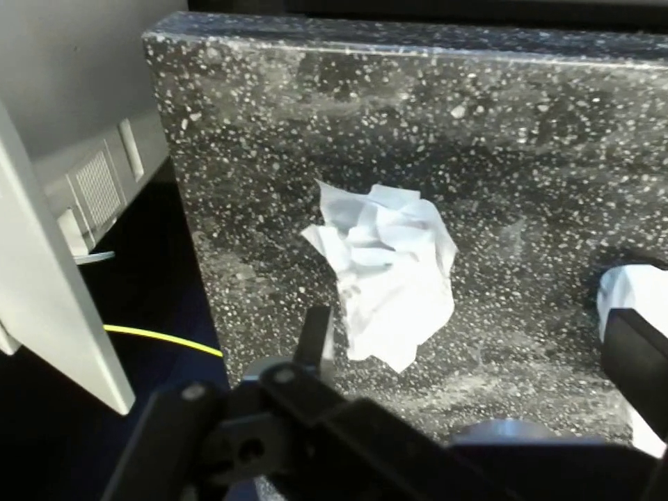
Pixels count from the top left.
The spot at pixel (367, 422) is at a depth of 89 mm.
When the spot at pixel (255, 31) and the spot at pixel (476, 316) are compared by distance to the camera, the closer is the spot at pixel (255, 31).
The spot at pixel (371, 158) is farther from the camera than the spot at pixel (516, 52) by 35 mm.
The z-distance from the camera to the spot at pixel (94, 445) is 720 mm.
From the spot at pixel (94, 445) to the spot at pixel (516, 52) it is 743 mm.
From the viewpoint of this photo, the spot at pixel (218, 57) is 203 mm away.
